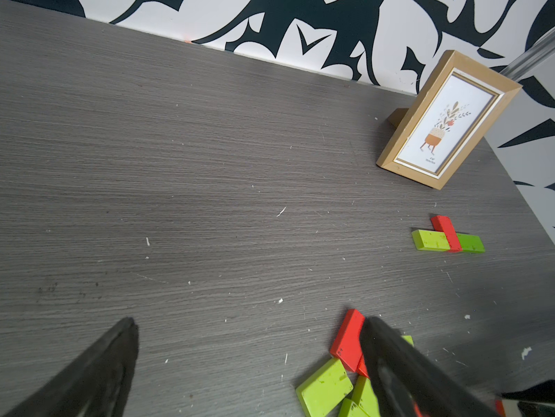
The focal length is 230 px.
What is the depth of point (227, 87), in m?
0.442
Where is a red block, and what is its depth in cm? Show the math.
Location: (347, 349)
Endpoints: (342, 362), (362, 315)
Apparent span = sqrt((362 - 342)**2 + (362 - 315)**2) = 51 px
True span ~ 6.0 cm
Distance from the camera = focal length * true span / apparent span = 230 * 6.0 / 51 = 27.1 cm
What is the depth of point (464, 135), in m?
0.426
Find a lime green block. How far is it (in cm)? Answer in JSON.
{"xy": [430, 240], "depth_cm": 39.2}
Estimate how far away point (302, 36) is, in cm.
51.6
